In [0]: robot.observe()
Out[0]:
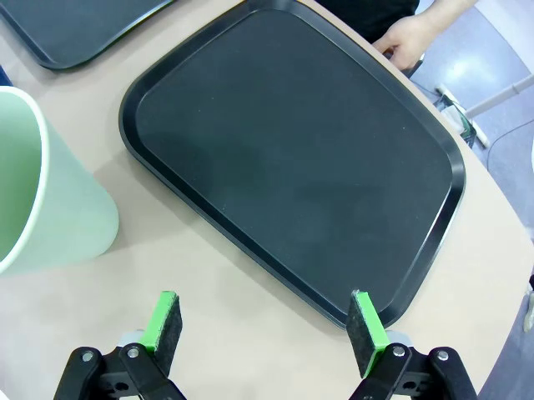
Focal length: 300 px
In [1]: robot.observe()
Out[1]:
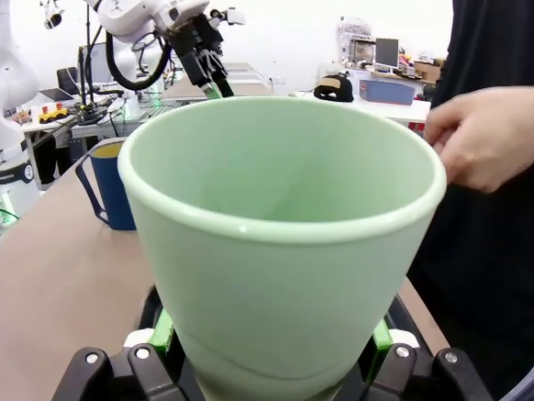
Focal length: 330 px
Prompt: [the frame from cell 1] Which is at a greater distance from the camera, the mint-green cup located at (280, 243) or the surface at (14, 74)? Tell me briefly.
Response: The surface at (14, 74), by depth.

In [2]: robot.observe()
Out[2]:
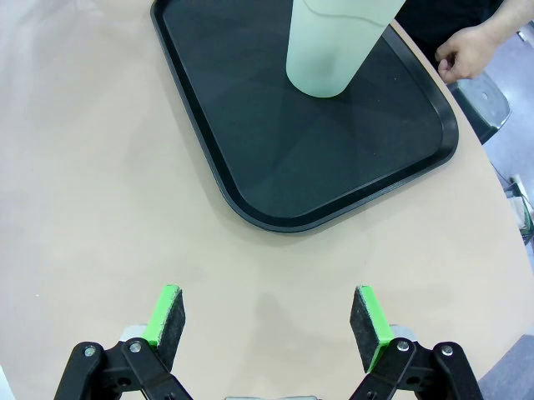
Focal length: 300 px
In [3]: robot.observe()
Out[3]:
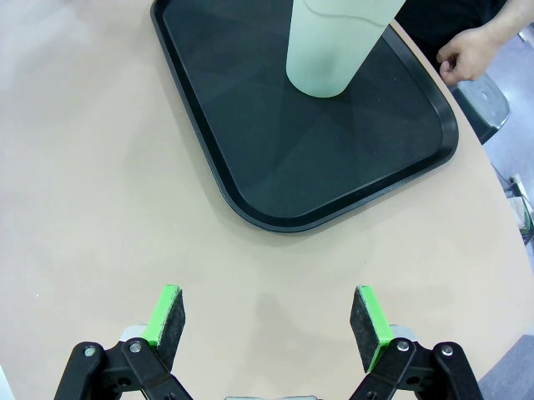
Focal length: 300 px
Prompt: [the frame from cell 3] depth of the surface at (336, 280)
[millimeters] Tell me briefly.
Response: The surface at (336, 280) sits about 249 millimetres away.

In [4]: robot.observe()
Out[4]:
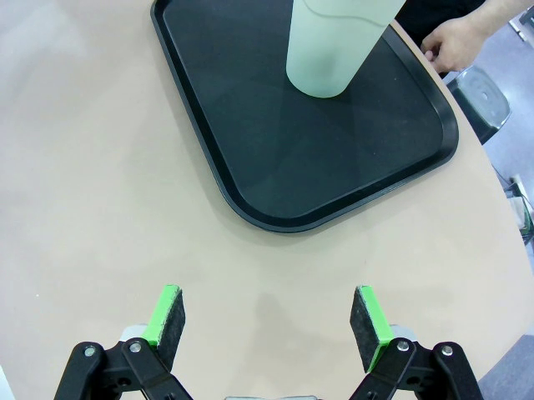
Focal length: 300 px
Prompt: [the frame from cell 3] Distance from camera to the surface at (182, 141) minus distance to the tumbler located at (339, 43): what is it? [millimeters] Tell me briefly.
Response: It's 66 millimetres deeper.

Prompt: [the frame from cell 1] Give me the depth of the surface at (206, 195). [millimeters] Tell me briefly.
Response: 124 millimetres from the camera.

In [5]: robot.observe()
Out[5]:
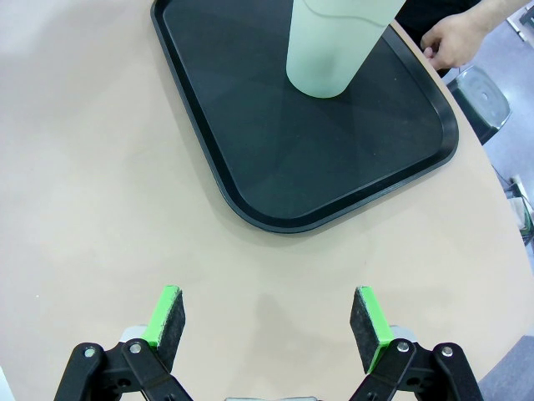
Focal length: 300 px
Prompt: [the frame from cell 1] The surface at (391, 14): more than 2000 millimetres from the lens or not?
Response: yes

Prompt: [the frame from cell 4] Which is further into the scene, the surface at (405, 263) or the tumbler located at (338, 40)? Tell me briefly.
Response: The surface at (405, 263) is the farther one.

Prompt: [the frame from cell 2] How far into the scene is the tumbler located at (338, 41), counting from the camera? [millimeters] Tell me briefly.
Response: That's 200 millimetres.

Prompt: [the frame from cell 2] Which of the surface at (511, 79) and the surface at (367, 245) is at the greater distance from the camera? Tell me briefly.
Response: The surface at (511, 79) is more distant.

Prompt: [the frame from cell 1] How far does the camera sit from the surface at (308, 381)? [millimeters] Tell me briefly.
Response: Close to 88 millimetres.

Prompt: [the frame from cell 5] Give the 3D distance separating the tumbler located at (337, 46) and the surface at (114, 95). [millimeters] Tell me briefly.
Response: Just about 225 millimetres.

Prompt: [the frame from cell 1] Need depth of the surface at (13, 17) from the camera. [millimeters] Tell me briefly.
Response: Around 2959 millimetres.

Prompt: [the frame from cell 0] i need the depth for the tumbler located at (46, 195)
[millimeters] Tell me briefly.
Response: Roughly 93 millimetres.

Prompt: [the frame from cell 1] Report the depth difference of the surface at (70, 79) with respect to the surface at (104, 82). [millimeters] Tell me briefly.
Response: 1020 millimetres.

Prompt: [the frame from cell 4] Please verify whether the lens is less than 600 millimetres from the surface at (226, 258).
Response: yes

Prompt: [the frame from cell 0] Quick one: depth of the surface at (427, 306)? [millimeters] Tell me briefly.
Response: Maybe 297 millimetres.

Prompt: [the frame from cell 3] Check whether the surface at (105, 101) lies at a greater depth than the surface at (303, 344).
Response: yes

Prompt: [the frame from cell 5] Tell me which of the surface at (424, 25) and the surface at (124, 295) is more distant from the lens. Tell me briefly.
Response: That's the surface at (424, 25).

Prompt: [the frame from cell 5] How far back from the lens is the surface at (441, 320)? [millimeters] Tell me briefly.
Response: It's about 246 millimetres away.

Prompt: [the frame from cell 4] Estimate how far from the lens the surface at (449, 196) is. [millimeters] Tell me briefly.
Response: It's 276 millimetres away.

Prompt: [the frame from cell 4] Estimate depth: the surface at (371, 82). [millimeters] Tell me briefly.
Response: The depth is 296 millimetres.

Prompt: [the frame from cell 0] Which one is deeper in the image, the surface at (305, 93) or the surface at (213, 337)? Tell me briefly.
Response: The surface at (305, 93) is deeper.

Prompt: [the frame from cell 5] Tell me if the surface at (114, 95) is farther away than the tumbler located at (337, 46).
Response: yes

